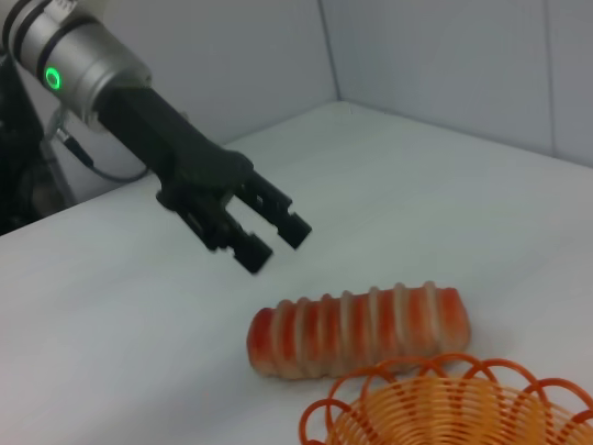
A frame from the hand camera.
pixel (132, 197) depth from viewpoint: 33.8 in.
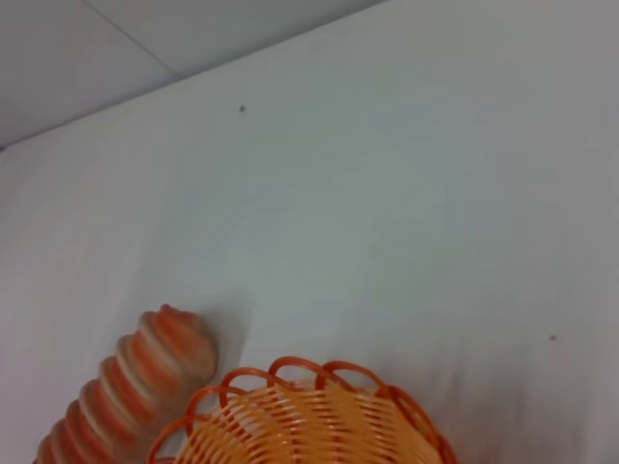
pixel (329, 89) depth from viewpoint: 15.4 in.
